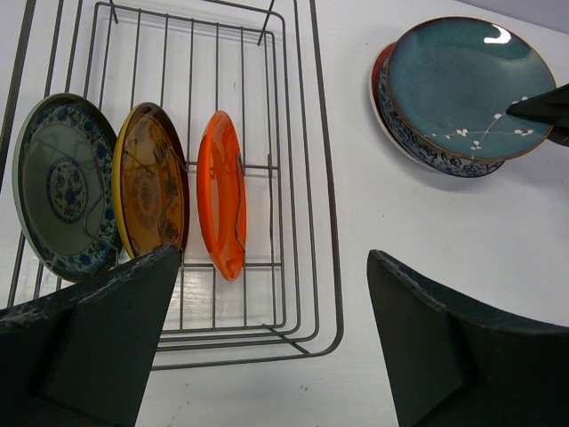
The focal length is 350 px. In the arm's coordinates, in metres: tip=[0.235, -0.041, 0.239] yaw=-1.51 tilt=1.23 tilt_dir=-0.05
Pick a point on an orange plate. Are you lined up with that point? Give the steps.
Orange plate: pixel (222, 200)
Where the gripper would land if lowered vertically: (215, 301)
Error right in the picture ≈ -0.010 m
Error up in the picture ≈ 0.072 m
Picture right, in the arm's axes = (cos(yaw), sin(yaw)) = (cos(-1.51), sin(-1.51)) = (0.061, -0.998)
Picture up, in the arm's axes = (-sin(yaw), cos(yaw)) = (0.998, 0.061)
Move = error right × picture right + error up × picture up = -0.010 × (0.061, -0.998) + 0.072 × (0.998, 0.061) = (0.071, 0.014) m
Target = tip + move = (0.235, -0.041) + (0.071, 0.014) = (0.306, -0.027) m
Distance to move = √(0.071² + 0.014²) = 0.072 m
Lined up (within 0.02 m)? 0.072 ≥ 0.02, so no
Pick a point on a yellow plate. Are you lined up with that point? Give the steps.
Yellow plate: pixel (151, 189)
Where the gripper would land if lowered vertically: (215, 301)
Error right in the picture ≈ -0.069 m
Error up in the picture ≈ 0.089 m
Picture right, in the arm's axes = (cos(yaw), sin(yaw)) = (cos(-1.51), sin(-1.51)) = (0.061, -0.998)
Picture up, in the arm's axes = (-sin(yaw), cos(yaw)) = (0.998, 0.061)
Move = error right × picture right + error up × picture up = -0.069 × (0.061, -0.998) + 0.089 × (0.998, 0.061) = (0.085, 0.074) m
Target = tip + move = (0.235, -0.041) + (0.085, 0.074) = (0.320, 0.033) m
Distance to move = √(0.085² + 0.074²) = 0.113 m
Lined up (within 0.02 m)? 0.113 ≥ 0.02, so no
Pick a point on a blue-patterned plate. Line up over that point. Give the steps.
Blue-patterned plate: pixel (66, 137)
Where the gripper would land if lowered vertically: (215, 301)
Error right in the picture ≈ -0.136 m
Error up in the picture ≈ 0.115 m
Picture right, in the arm's axes = (cos(yaw), sin(yaw)) = (cos(-1.51), sin(-1.51)) = (0.061, -0.998)
Picture up, in the arm's axes = (-sin(yaw), cos(yaw)) = (0.998, 0.061)
Move = error right × picture right + error up × picture up = -0.136 × (0.061, -0.998) + 0.115 × (0.998, 0.061) = (0.106, 0.143) m
Target = tip + move = (0.235, -0.041) + (0.106, 0.143) = (0.341, 0.102) m
Distance to move = √(0.106² + 0.143²) = 0.178 m
Lined up before the move (within 0.02 m)? 0.178 ≥ 0.02, so no
